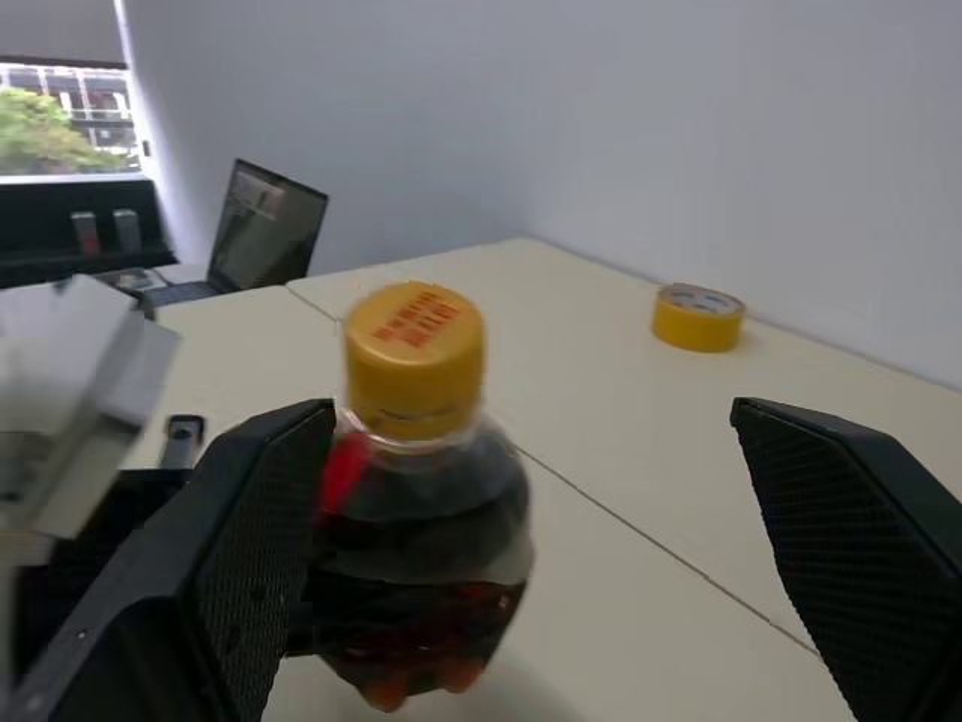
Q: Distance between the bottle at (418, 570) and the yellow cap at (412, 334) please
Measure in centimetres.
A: 5.2 centimetres.
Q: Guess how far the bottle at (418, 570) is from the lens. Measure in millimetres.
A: 128 millimetres.
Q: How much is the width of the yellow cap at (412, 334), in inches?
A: 1.0 inches.
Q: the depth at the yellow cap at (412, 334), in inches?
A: 4.4 inches.
